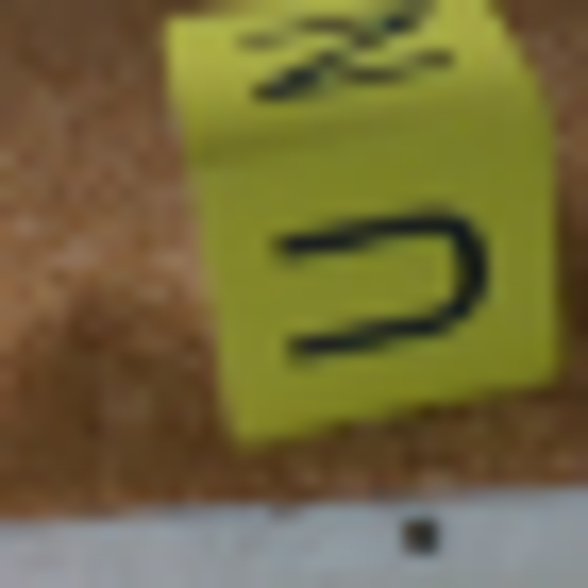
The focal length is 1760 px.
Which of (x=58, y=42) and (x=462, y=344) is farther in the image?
(x=58, y=42)

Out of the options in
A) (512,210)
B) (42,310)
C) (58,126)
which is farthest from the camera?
(58,126)

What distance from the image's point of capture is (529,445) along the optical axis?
0.18 m

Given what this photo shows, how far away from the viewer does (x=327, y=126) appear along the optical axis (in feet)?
0.55

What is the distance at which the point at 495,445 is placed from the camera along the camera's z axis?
0.18 meters

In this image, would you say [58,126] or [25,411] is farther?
[58,126]

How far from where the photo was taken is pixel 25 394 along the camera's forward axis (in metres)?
0.20

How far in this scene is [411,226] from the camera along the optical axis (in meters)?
0.17

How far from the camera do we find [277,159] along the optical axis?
16.6 centimetres

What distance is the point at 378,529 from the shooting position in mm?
181

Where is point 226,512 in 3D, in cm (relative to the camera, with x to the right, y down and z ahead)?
(-0.7, 2.2, 17.9)

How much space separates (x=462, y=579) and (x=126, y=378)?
0.04 m

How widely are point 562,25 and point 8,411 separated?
109mm

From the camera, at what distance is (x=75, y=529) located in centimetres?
18.4

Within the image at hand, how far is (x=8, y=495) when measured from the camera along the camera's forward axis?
0.18 m

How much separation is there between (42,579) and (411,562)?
1.49 inches

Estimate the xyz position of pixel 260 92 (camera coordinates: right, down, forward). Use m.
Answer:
(-0.003, -0.020, 0.175)

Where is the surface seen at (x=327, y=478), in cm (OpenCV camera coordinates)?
(0.3, 1.8, 17.9)

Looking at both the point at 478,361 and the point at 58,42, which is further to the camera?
the point at 58,42

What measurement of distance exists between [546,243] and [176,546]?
4.8cm

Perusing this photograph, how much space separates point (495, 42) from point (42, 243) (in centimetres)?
7.3

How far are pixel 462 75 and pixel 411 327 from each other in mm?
26

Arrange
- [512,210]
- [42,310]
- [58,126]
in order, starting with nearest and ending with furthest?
[512,210] → [42,310] → [58,126]
